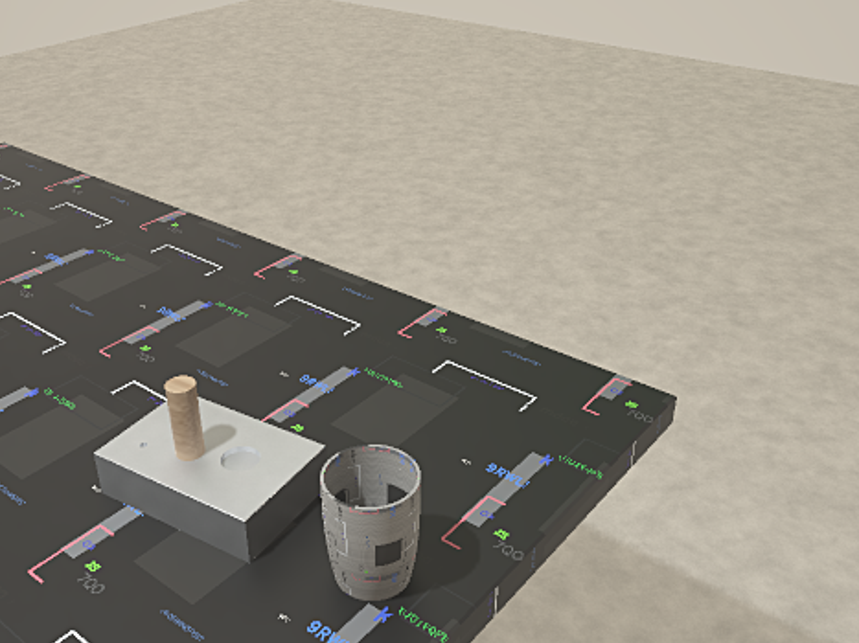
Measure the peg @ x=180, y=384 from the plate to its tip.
about 6 cm

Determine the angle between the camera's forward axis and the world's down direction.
about 60 deg

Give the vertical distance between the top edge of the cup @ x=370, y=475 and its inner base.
about 8 cm

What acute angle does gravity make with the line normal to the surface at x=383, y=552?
about 87 deg

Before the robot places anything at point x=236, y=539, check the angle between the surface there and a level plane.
about 90 deg

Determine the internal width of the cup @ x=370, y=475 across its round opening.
about 6 cm

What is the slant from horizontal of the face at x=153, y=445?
about 1 deg

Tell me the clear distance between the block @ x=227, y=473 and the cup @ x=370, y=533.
about 4 cm

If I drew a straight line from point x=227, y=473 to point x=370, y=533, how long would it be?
about 13 cm

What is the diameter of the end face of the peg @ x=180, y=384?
about 2 cm

